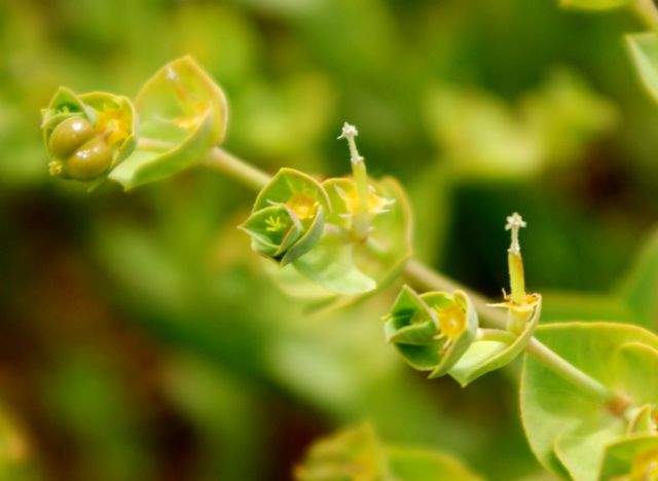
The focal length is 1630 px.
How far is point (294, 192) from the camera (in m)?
0.092
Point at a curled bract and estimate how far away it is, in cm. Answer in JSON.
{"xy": [287, 217], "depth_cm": 8.9}
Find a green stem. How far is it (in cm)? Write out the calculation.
Pixel: (434, 283)
Endpoints: (212, 150), (622, 400)
Apparent size = √((622 − 212)² + (400 − 150)²) = 480 px
Physical size ≈ 2.9 cm
Distance from the camera = focal length × physical size / apparent size = 1630 × 2.9 / 480 = 9.8 cm
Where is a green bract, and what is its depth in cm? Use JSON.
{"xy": [350, 254], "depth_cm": 9.8}
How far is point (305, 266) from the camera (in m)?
0.096
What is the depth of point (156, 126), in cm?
10.2
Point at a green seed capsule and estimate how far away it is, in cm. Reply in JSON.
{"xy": [88, 160], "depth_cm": 9.0}
